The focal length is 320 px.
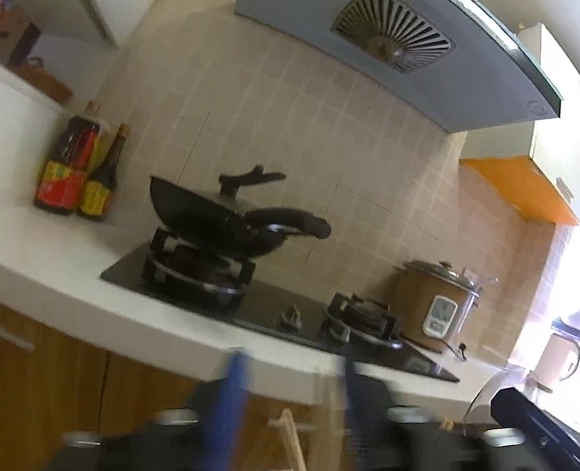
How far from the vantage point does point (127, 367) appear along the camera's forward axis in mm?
343

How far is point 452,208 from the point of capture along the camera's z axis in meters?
1.155

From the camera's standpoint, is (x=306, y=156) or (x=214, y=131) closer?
(x=214, y=131)

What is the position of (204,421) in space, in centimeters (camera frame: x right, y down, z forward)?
(-2.4, 5.0, 7.6)

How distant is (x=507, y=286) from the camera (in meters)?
1.266

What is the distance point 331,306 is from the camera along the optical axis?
76.1 centimetres

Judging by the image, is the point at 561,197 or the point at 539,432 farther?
the point at 561,197

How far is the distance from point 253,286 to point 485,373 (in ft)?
2.581

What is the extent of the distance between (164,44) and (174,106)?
0.752ft

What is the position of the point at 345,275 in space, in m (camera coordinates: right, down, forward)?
(0.185, 0.130, 1.058)

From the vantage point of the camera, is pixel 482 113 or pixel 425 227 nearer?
pixel 482 113

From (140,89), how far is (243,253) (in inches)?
25.27

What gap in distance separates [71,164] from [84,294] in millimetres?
492

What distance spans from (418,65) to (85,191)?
1032mm

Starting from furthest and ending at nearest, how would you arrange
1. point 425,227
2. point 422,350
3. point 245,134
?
point 425,227 > point 245,134 > point 422,350

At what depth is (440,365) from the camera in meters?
0.718

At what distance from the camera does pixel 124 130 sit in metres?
0.782

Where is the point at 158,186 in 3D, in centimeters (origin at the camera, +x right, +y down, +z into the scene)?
(-24.6, -9.7, 57.0)

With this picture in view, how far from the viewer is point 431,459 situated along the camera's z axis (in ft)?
0.179

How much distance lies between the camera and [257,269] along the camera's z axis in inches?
38.53

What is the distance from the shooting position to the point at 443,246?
3.805ft

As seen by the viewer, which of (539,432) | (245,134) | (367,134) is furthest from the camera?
(367,134)

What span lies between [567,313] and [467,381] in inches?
39.67
